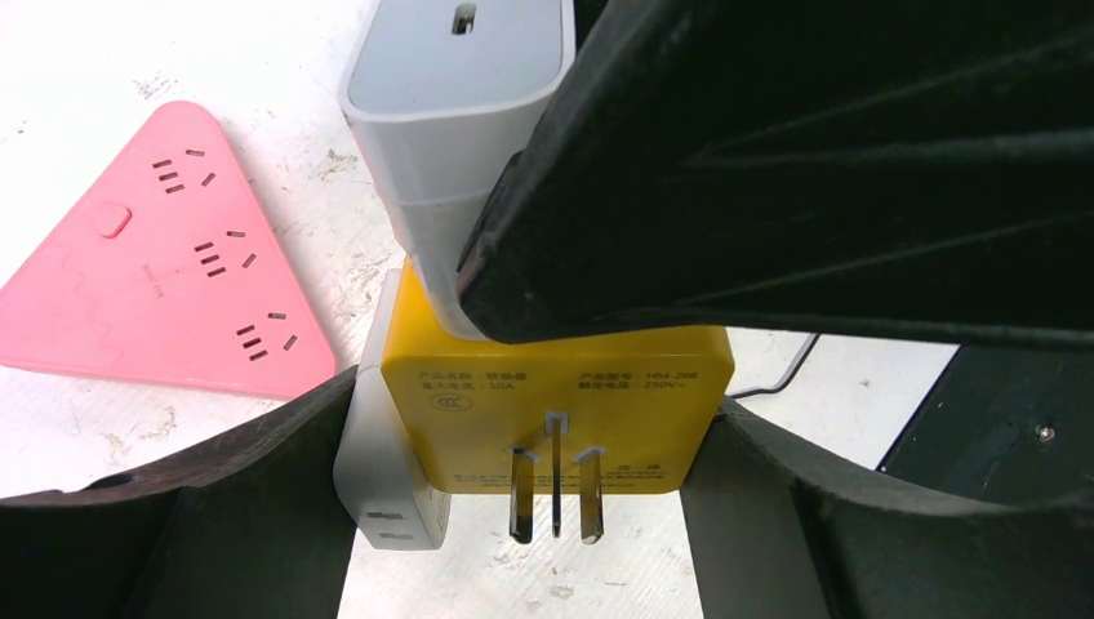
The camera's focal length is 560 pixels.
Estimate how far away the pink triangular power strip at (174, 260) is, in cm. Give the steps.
Physical size ~ 12.8 cm
Edges: (161, 382), (192, 103)
Size in pixels = sqrt((192 - 161)**2 + (382 - 103)**2) = 281 px
Distance from the camera = focal length * physical size / size in pixels = 560 * 12.8 / 281 = 25.5 cm
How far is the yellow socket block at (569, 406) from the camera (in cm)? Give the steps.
Physical size ~ 6.3 cm
Edges: (382, 367), (703, 435)
Size in pixels = sqrt((703 - 382)**2 + (435 - 367)**2) = 328 px
Distance from the camera = focal length * physical size / size in pixels = 560 * 6.3 / 328 = 10.8 cm
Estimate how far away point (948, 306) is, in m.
0.055
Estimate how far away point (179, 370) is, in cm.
23.7
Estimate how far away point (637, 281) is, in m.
0.065
